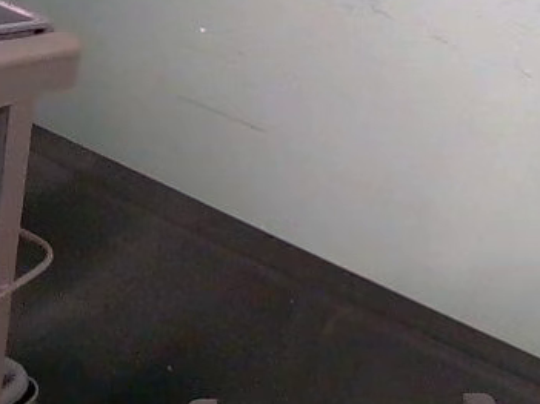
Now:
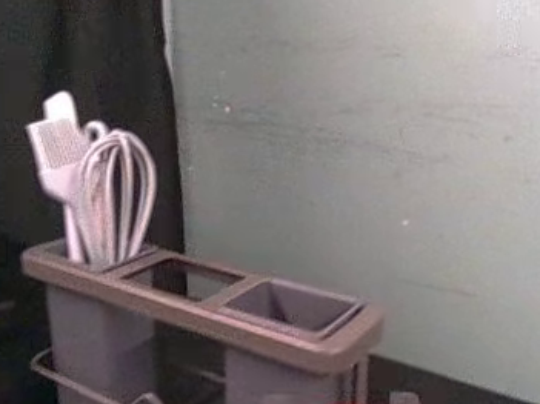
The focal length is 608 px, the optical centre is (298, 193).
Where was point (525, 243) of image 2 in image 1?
[330, 82]
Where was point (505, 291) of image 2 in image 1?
[296, 131]
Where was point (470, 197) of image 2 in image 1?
[282, 15]
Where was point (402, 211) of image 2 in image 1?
[201, 16]
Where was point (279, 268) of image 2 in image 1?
hidden
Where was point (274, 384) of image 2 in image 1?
out of view
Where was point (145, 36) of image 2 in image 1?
out of view
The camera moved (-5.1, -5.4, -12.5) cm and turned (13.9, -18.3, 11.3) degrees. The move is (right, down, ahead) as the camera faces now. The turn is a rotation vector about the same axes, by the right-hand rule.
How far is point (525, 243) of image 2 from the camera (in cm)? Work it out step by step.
Same point in image 1: (330, 82)
Lens distortion: small
With the camera's turn undone = (330, 82) rotated by (-13.9, 18.3, -11.3) degrees = (523, 204)
Disparity in y = 204 - 243 = -39 px
Pixels from centre = 204 - 193 = 11 px
Depth = (focal length * move down - pixels from centre * move ahead) / disparity = (608 * (-5.4) - 11 * (-12.5)) / (-39) = (-3283.2 - (-137.5)) / (-39) = -3145.7 / (-39) = 80.7 cm
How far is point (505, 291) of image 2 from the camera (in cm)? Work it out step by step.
Same point in image 1: (296, 131)
Lens distortion: small
With the camera's turn undone = (296, 131) rotated by (-13.9, 18.3, -11.3) degrees = (499, 262)
Disparity in y = 262 - 291 = -29 px
Pixels from centre = 262 - 193 = 69 px
Depth = (focal length * move down - pixels from centre * move ahead) / disparity = (608 * (-5.4) - 69 * (-12.5)) / (-29) = (-3283.2 - (-862.5)) / (-29) = -2420.7 / (-29) = 83.5 cm
